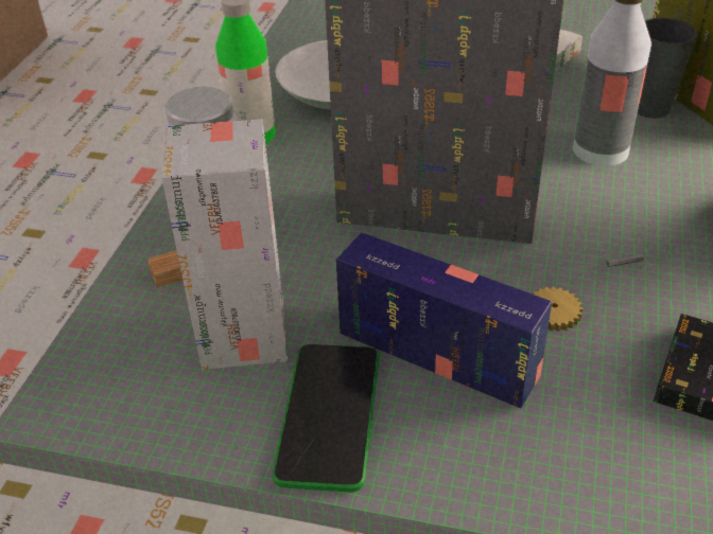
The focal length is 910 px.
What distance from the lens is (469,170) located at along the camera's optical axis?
2.841 feet

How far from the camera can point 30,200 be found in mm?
2061

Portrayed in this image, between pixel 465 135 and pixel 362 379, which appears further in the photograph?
pixel 465 135

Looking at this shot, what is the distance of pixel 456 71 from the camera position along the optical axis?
800 millimetres

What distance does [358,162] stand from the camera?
0.89m

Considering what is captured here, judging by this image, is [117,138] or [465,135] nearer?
[465,135]

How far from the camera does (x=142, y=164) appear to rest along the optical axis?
2157mm

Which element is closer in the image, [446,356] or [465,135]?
[446,356]

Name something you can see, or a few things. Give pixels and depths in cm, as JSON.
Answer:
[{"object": "phone", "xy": [328, 419], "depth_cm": 73.8}, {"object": "gear", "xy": [561, 308], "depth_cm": 82.6}]

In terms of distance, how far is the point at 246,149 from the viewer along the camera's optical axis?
68.1 centimetres

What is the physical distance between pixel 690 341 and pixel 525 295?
0.543ft

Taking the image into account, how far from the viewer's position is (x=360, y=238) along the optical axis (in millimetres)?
781

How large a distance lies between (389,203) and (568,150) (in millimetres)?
251

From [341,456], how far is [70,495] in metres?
0.90

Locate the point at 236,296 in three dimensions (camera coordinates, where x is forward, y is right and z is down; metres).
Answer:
(0.741, -0.098, 0.024)

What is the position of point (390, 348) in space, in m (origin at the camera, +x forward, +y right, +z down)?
(0.794, 0.030, 0.071)

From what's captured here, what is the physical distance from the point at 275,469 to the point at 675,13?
731 millimetres

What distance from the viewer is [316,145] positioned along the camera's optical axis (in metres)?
1.05
